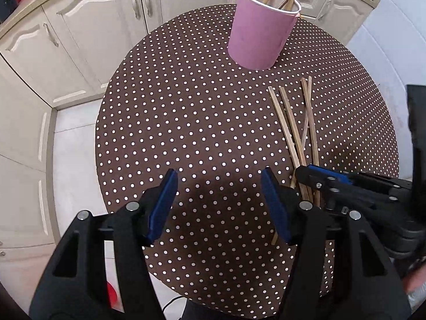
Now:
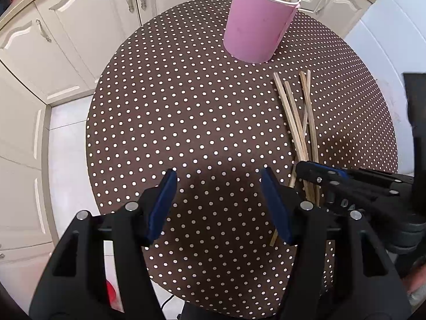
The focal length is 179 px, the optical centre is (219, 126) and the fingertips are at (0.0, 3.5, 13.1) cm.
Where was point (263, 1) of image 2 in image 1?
[265, 11]
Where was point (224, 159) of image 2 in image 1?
[227, 161]
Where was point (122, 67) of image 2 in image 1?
[131, 73]
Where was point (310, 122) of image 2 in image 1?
[311, 126]
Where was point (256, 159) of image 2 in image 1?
[258, 161]
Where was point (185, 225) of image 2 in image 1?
[190, 223]
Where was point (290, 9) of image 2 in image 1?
[290, 18]
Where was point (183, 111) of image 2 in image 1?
[189, 115]
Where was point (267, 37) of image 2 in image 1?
[269, 45]
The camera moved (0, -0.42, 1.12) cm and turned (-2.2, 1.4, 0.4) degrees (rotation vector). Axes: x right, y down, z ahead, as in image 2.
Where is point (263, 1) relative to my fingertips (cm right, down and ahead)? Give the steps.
Same point in image 1: (265, 11)
Lens distortion: too large to triangulate
Estimated depth ≈ 14.9 cm
Right of the camera ≈ 4.6 cm
Down from the camera ≈ -13.0 cm
Offset = (right, down, depth) − fingertips = (4.6, -13.0, 14.9) − (0.0, 3.5, 13.1) = (4.6, -16.5, 1.8) cm
If I closed now, would that point be between the fingertips? no
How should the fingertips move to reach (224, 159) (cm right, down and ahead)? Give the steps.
Same point in image 1: (227, 161)
Lens distortion: small
Without the rotation = (227, 161) rotated by (2.2, -1.4, -0.4) degrees = (223, 154)
Shift in y = 154 − 159 = -5 px, too small to triangulate
Estimated depth ≈ 18.8 cm
Right of the camera = (x − centre x) × depth ÷ focal length = (224 − 219) × 18.8 ÷ 179 = 0.5 cm
Down from the camera = (y − centre y) × depth ÷ focal length = (159 − 126) × 18.8 ÷ 179 = 3.5 cm
Offset = (right, down, depth) − fingertips = (0.5, 3.5, 18.8) − (0.0, 3.5, 13.1) = (0.5, 0.0, 5.7) cm
If I closed now, would that point be between the fingertips? no
